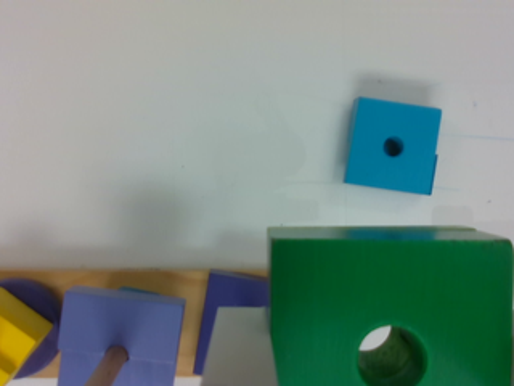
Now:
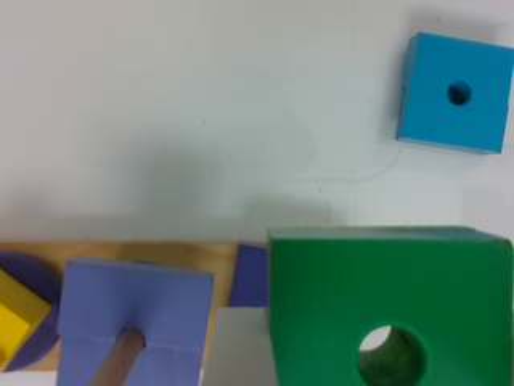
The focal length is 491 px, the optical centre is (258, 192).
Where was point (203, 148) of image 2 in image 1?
[181, 190]
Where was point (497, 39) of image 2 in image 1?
[430, 98]
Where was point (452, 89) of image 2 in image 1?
[387, 143]
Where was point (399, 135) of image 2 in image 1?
[345, 180]
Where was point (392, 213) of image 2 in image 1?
hidden
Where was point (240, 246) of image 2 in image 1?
[210, 274]
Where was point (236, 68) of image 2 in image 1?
[210, 122]
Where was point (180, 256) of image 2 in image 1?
[161, 282]
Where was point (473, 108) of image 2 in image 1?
[405, 159]
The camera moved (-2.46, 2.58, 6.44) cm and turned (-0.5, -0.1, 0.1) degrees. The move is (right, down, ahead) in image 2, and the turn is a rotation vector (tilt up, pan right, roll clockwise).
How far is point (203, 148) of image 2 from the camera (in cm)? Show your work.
Match in image 1: (181, 190)
Lens distortion: small
Without the rotation = (181, 190) rotated by (0.5, 0.1, -0.1) degrees = (182, 186)
Disparity in y = 186 − 148 = 38 px
Pixels from centre = 186 − 192 = -6 px
Depth = (focal length × move down − pixels from centre × move ahead) / disparity = (491 × 2.58 − (-6) × 6.44) / 38 = (1266.78 − (-38.64)) / 38 = 1305.42 / 38 = 34.4 cm
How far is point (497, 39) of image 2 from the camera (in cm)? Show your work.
Match in image 1: (430, 98)
Lens distortion: small
Without the rotation = (430, 98) rotated by (0.5, 0.1, -0.1) degrees = (431, 93)
Disparity in x = 431 − 497 = -66 px
Pixels from centre = 431 − 258 = 173 px
Depth = (focal length × move right − pixels from centre × move ahead) / disparity = (491 × (-2.46) − 173 × 6.44) / (-66) = (-1207.86 − 1114.12) / (-66) = -2321.98 / (-66) = 35.2 cm
